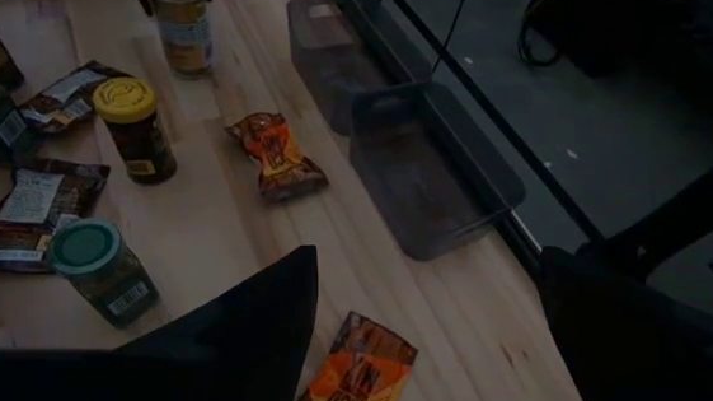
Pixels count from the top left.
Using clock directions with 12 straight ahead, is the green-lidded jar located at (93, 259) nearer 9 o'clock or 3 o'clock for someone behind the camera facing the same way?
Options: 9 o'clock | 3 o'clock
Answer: 9 o'clock
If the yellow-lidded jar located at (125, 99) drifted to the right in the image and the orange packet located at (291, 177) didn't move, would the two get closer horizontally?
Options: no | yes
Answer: yes
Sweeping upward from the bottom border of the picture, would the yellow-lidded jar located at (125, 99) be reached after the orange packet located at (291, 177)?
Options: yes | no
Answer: yes
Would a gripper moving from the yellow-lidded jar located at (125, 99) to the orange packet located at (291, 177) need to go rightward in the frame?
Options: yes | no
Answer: yes
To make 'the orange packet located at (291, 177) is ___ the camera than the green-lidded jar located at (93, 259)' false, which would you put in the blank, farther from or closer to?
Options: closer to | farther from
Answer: closer to
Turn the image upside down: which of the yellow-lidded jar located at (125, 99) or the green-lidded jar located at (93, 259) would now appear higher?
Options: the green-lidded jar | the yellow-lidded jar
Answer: the green-lidded jar
